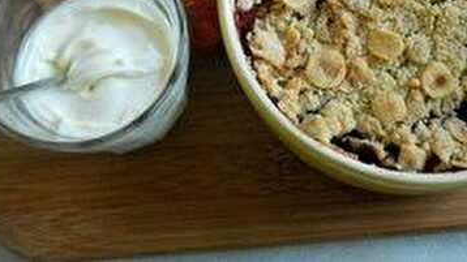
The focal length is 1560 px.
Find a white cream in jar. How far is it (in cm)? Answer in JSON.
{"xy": [97, 61], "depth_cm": 57.4}
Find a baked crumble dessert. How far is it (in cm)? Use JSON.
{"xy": [411, 16], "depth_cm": 57.7}
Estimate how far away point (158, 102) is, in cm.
55.6
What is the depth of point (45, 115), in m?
0.58
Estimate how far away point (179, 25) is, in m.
0.57
